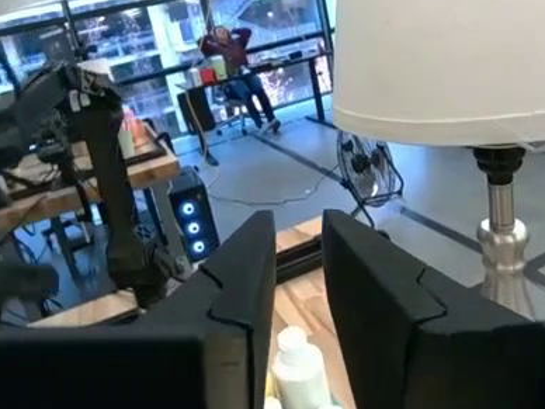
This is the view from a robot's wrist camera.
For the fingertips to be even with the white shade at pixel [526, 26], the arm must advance 14.4 cm.
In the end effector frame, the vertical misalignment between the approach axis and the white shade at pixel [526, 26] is 3.6 cm up.
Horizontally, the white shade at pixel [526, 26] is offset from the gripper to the right.
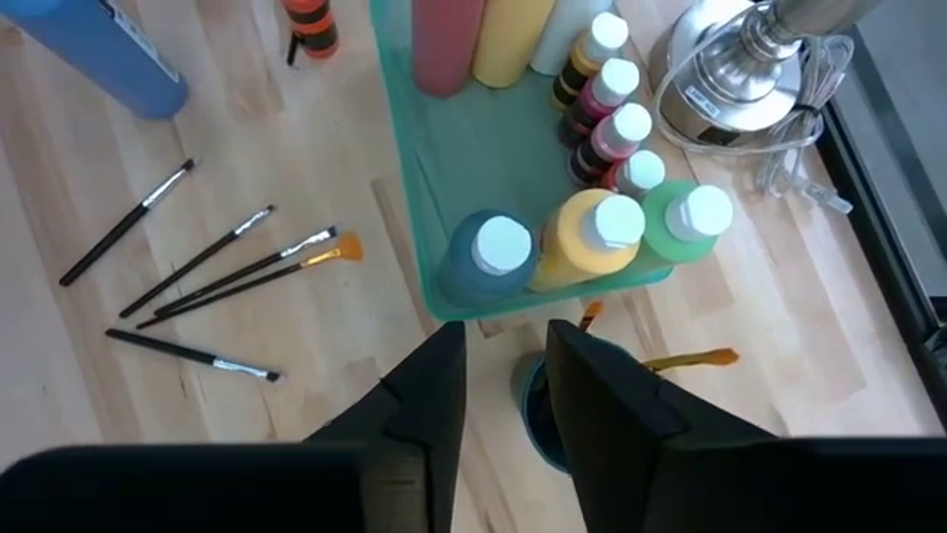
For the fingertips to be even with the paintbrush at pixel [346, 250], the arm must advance 27.0 cm.
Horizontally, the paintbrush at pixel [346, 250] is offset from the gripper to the left.
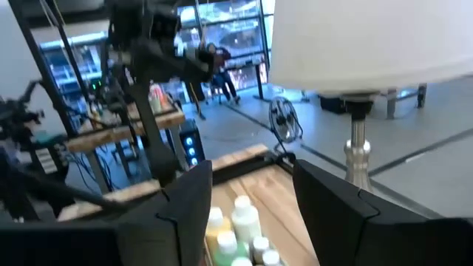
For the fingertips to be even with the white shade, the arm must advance 14.3 cm.
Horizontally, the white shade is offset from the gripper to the right.
